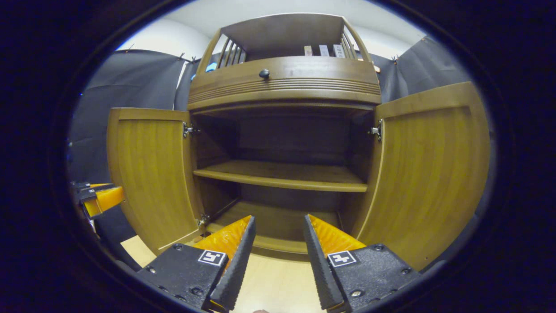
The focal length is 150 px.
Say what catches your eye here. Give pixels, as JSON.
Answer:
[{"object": "white wall", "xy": [171, 37]}]

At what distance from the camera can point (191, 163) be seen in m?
0.38

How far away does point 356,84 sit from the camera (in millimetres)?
248

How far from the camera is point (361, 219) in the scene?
277 millimetres

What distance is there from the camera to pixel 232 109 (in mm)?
346

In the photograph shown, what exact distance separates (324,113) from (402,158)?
32.5cm

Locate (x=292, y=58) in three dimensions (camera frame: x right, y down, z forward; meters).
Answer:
(0.034, -0.277, 0.278)

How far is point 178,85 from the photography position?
31.59 inches

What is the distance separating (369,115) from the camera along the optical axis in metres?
0.29

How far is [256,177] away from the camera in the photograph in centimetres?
34.7

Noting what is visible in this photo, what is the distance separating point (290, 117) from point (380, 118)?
0.36m

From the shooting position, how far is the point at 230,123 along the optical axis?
0.56 metres

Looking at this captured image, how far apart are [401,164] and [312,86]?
245 millimetres

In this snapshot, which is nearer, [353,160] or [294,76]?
[294,76]

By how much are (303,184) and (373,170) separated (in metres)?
0.16

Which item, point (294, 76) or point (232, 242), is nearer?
point (232, 242)

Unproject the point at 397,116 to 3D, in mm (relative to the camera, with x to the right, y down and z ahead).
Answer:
(202, -81, 174)

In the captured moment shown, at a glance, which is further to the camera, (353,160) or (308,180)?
(353,160)
